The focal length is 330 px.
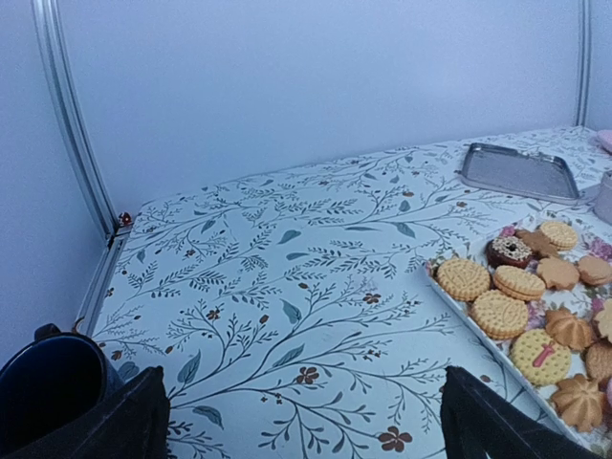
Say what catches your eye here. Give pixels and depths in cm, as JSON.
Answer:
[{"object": "flowered tray", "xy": [478, 332], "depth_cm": 20.6}]

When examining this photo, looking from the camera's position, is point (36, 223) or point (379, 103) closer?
point (36, 223)

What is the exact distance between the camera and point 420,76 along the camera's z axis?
0.54 metres

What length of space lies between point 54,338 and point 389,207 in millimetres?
370

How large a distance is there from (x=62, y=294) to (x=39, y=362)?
227 mm

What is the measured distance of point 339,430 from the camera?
0.564 ft

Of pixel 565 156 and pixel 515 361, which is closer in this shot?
pixel 515 361

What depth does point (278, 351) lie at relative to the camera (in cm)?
23.4

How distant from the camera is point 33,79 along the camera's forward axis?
307mm

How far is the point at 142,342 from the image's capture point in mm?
250

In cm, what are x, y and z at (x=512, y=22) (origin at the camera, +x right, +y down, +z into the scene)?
(45.6, -44.2, 51.6)

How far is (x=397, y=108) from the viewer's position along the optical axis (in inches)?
21.84

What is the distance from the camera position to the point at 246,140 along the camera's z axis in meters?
0.52

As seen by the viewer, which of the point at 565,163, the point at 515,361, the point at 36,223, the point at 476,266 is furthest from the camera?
the point at 565,163

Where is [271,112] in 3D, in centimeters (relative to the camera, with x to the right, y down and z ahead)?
(-5.2, -18.2, 50.5)

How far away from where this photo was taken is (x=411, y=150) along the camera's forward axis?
0.56 m

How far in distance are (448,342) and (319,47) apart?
0.46 meters

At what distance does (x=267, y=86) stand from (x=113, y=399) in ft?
1.62
